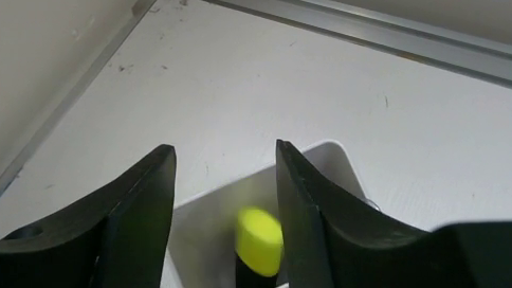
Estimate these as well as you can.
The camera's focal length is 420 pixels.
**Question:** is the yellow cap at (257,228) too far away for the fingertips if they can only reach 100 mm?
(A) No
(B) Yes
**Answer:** (A)

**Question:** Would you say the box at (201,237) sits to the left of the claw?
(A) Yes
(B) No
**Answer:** (A)

